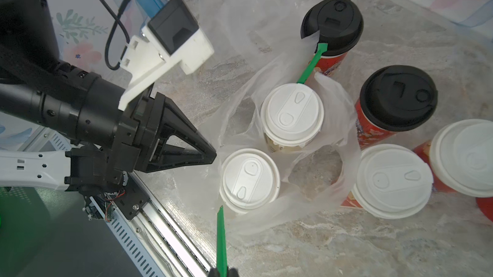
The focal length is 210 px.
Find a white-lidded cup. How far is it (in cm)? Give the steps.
Pixel: (250, 186)
Edges: (219, 193), (275, 165)
Size in the image = √((275 - 219)² + (193 - 165)²) = 63 px
Actual size ≈ 8.9 cm
Depth = focal length × actual size / size in the image = 210 × 8.9 / 63 = 29.7 cm
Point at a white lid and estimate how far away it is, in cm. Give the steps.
Pixel: (293, 112)
Edges: (285, 84), (299, 145)
Size in the image = √((299 - 285)² + (145 - 84)²) = 63 px
Actual size ≈ 8.6 cm
Depth = focal length × actual size / size in the image = 210 × 8.6 / 63 = 28.7 cm
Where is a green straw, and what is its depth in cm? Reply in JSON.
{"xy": [317, 55], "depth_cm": 27.8}
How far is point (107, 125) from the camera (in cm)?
18.6
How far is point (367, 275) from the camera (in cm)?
39.1
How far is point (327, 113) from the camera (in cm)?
29.8
